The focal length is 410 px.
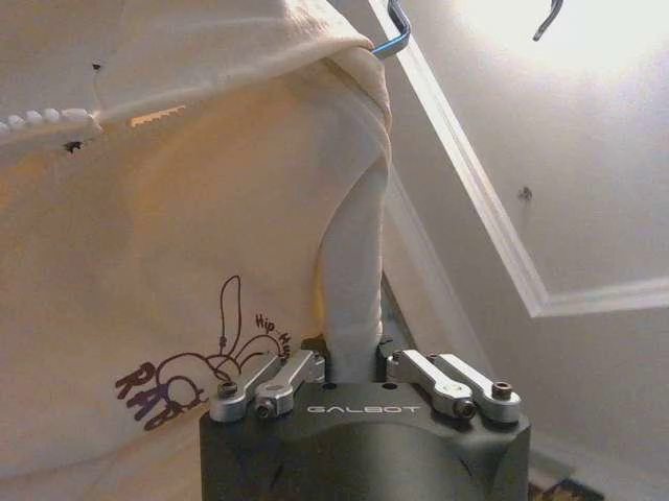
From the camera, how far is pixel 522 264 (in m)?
2.150

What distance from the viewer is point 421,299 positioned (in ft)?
9.426

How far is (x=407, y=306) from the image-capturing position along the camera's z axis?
9.497 feet

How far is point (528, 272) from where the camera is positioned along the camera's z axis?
7.055 ft
